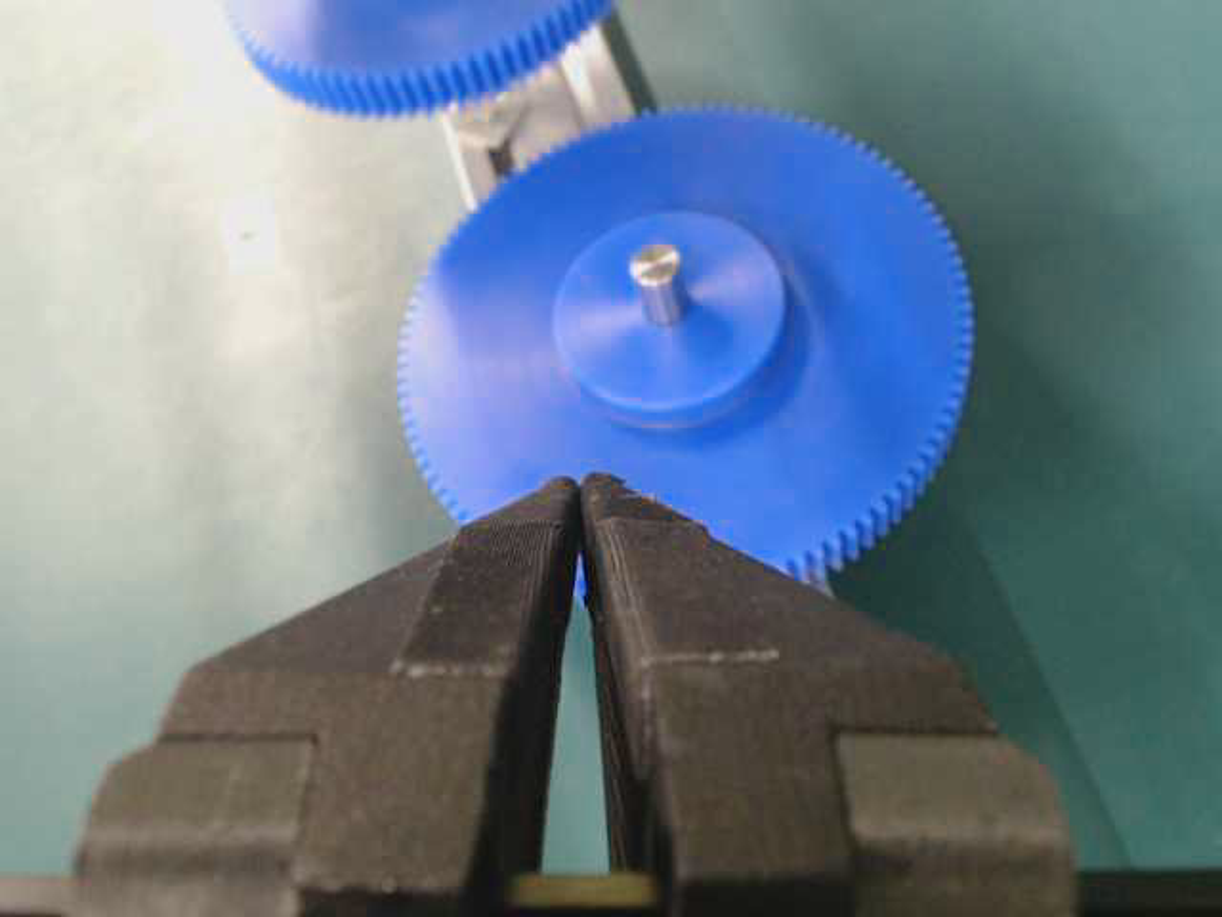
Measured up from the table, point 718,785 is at 25.5cm.
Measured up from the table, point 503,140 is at 2.7cm.
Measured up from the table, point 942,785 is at 25.3cm.
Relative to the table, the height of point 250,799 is 26.1cm.
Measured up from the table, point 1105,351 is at 0.0cm.
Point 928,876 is 25.5cm above the table.
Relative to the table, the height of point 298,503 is 0.0cm.
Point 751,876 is 25.8cm above the table.
